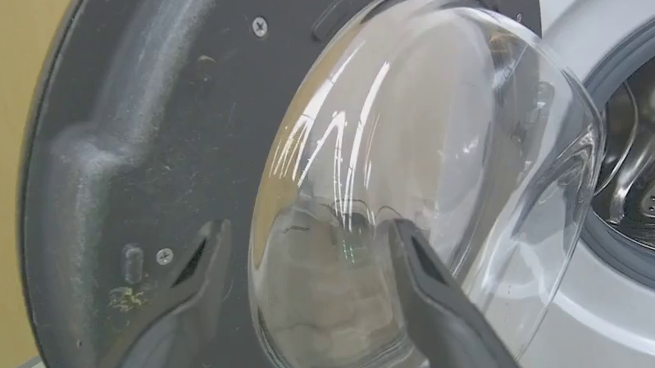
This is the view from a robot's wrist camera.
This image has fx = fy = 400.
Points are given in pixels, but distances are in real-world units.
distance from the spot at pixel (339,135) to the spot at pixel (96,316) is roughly 5.4 in
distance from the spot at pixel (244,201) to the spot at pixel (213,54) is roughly 2.7 in
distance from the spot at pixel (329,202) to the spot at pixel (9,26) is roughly 25.7 in
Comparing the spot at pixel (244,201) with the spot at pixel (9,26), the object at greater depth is the spot at pixel (9,26).
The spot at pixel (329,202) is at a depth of 8.1 in.
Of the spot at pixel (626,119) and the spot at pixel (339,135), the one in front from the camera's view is the spot at pixel (339,135).
